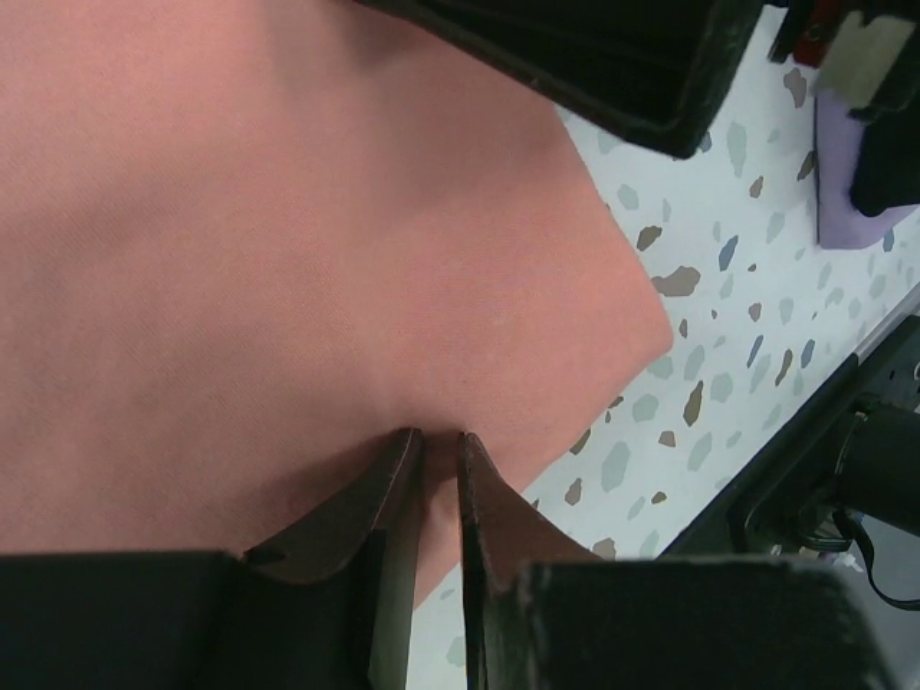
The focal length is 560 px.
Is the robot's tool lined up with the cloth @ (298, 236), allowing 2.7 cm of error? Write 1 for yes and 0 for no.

0

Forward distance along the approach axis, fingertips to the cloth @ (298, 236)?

11 mm

